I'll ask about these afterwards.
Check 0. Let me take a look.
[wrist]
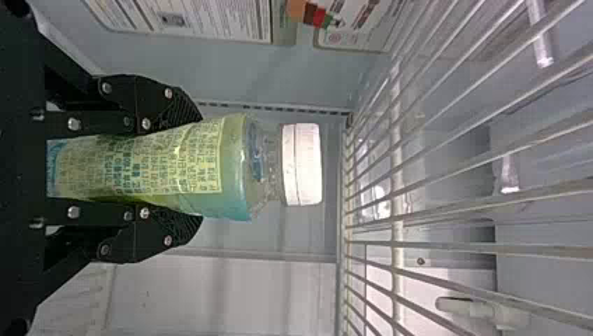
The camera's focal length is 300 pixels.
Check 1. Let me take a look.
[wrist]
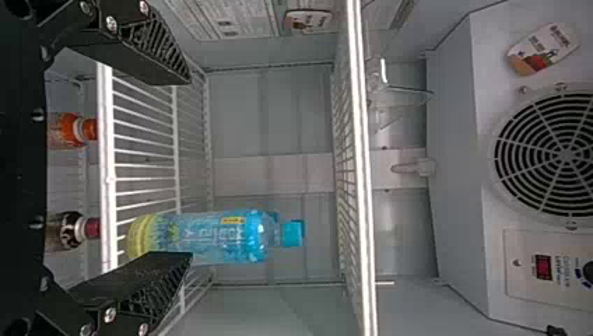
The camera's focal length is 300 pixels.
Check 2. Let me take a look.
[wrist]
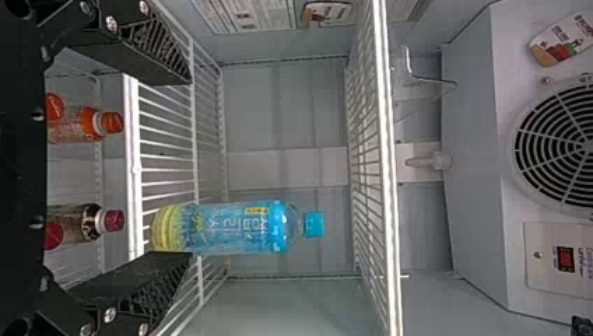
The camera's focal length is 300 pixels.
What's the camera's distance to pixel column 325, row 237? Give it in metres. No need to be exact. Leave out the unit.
0.68
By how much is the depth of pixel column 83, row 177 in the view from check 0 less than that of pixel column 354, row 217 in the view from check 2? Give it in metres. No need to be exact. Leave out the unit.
0.50
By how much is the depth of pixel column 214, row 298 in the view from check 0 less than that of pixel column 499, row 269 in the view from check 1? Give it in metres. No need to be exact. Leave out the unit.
0.08
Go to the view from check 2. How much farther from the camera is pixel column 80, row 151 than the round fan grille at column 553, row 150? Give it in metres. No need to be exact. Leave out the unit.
0.26
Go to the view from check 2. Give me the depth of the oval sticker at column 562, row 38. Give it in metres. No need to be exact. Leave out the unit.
0.40
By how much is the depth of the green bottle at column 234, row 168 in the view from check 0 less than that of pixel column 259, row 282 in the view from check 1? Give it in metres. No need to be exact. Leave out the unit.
0.53
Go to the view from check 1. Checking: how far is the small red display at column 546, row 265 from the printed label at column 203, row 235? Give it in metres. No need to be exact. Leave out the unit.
0.45
